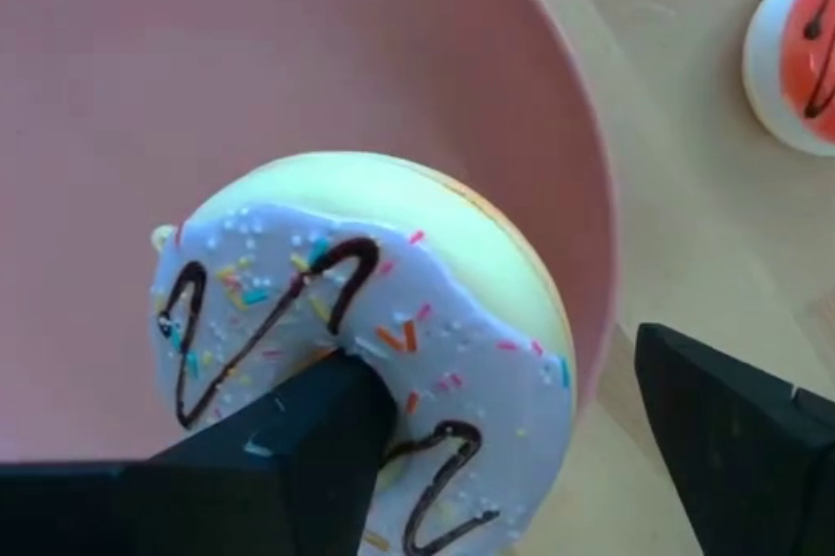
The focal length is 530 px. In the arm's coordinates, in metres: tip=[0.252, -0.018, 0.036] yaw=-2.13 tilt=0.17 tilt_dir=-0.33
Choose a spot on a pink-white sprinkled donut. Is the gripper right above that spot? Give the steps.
Pink-white sprinkled donut: pixel (360, 347)
Spot straight below the gripper: (526, 355)
Error right in the image ≈ -0.027 m
Error up in the image ≈ 0.011 m
Image right, in the arm's axes = (cos(yaw), sin(yaw)) = (cos(-2.13), sin(-2.13)) = (-0.531, -0.848)
Image up, in the arm's axes = (-sin(yaw), cos(yaw)) = (0.848, -0.531)
Move = error right × image right + error up × image up = -0.027 × (-0.531, -0.848) + 0.011 × (0.848, -0.531) = (0.024, 0.017) m
New position = tip + move = (0.252, -0.018) + (0.024, 0.017) = (0.276, -0.001) m
Distance to move = √(0.024² + 0.017²) = 0.029 m
Lined up (within 0.02 m)? 0.029 ≥ 0.02, so no
